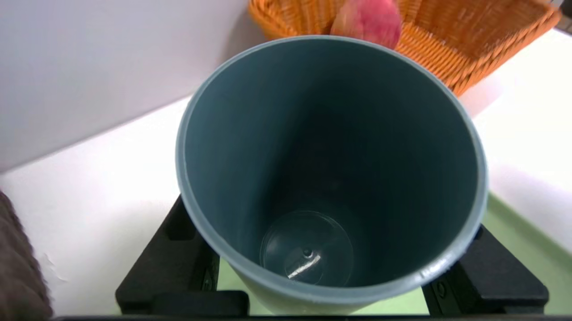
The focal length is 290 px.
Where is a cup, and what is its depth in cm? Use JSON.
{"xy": [331, 178], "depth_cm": 15.7}
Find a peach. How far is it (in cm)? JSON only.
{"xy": [368, 20], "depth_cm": 28.9}
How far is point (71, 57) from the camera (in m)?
0.220
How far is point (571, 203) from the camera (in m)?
0.266
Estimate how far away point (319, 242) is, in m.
0.175
